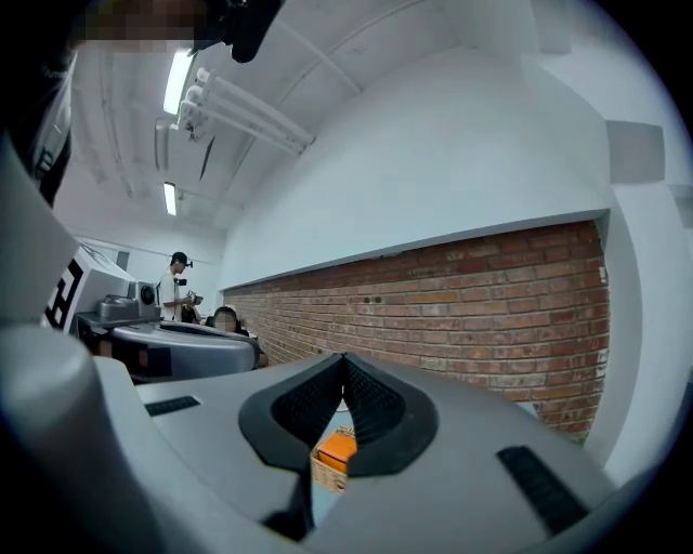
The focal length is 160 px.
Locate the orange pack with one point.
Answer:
(338, 448)

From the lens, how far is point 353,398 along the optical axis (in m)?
0.085

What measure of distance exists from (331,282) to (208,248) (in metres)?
4.520

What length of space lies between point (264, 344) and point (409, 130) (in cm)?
221.0

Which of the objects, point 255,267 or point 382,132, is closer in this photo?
point 382,132

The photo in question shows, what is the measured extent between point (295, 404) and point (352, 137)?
140.3 centimetres

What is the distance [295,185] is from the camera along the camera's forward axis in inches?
55.83

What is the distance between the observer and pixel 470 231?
0.493 meters

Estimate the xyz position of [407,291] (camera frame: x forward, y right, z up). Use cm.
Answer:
(73.9, 28.1, -7.7)

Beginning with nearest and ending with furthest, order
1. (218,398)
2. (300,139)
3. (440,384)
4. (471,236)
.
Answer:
(218,398) < (440,384) < (471,236) < (300,139)

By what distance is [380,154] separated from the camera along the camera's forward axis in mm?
792

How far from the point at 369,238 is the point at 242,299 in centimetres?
249.1

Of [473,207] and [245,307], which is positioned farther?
[245,307]

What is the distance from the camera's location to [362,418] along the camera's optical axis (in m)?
0.075

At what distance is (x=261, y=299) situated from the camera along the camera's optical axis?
1.810 metres

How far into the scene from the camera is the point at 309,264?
1046mm

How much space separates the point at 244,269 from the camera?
6.769ft

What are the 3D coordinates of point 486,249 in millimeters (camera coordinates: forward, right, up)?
(539, 559, 104)
